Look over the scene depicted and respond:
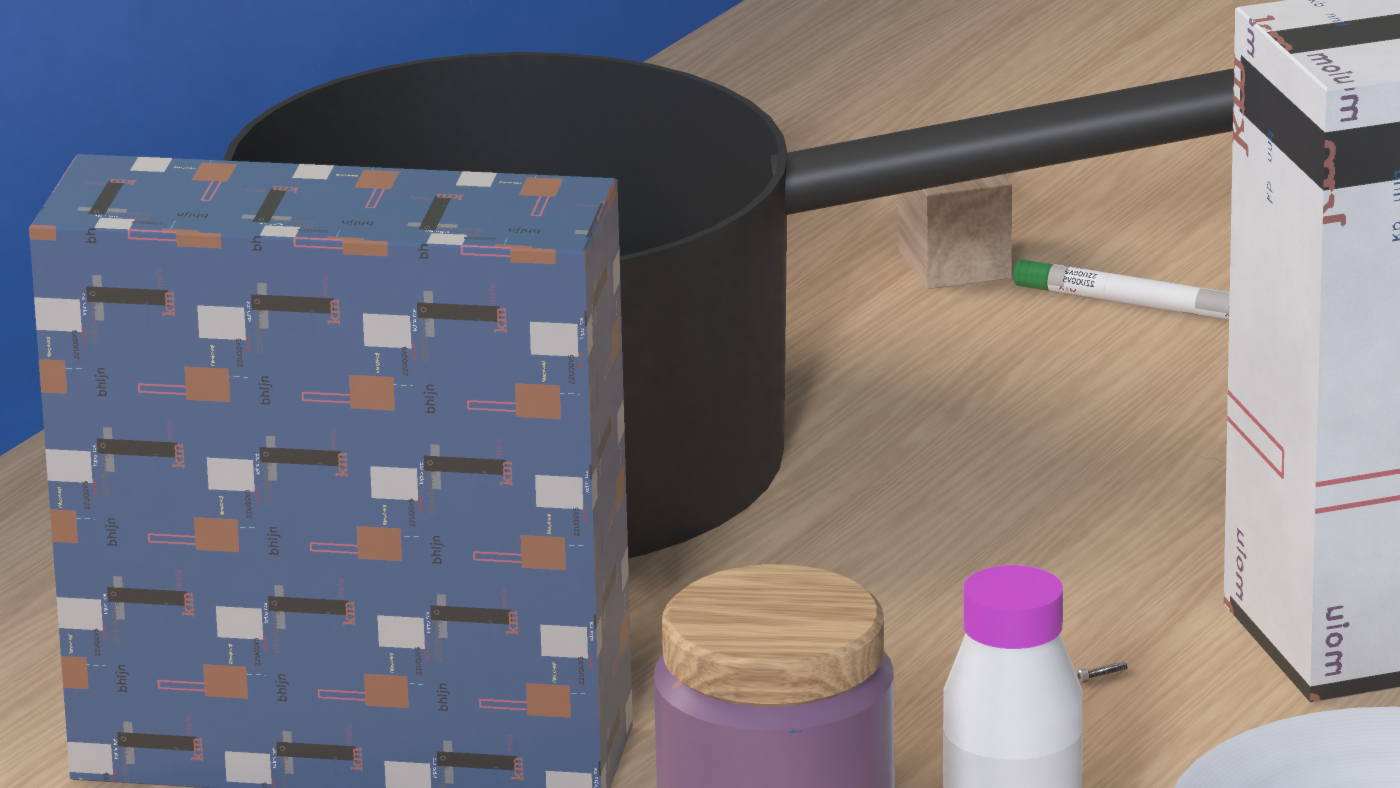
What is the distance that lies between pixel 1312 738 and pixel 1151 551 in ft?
0.560

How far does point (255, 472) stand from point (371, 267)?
0.273 feet

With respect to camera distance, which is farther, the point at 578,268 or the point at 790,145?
the point at 790,145

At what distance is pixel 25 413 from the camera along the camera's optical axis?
228.3 cm

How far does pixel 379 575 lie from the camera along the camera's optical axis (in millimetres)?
1890

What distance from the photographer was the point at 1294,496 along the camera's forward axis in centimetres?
195.7

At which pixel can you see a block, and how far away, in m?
(958, 232), 2.271 m

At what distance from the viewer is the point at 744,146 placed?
2.156 m

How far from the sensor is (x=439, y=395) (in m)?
1.859

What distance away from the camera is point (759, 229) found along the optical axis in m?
2.072

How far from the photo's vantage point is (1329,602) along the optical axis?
77.05 inches

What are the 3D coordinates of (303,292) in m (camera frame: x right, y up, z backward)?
(-0.123, 0.031, -1.852)

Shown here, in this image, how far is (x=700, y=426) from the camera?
2.074 metres

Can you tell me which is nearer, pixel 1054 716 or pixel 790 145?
pixel 1054 716

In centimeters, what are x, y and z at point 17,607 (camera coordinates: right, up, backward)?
(-23.5, -7.3, -205.3)

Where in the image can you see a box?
(335, 474)

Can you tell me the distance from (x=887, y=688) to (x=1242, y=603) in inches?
13.25

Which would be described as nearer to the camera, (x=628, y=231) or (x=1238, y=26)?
(x=1238, y=26)

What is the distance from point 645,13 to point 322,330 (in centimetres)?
77.8
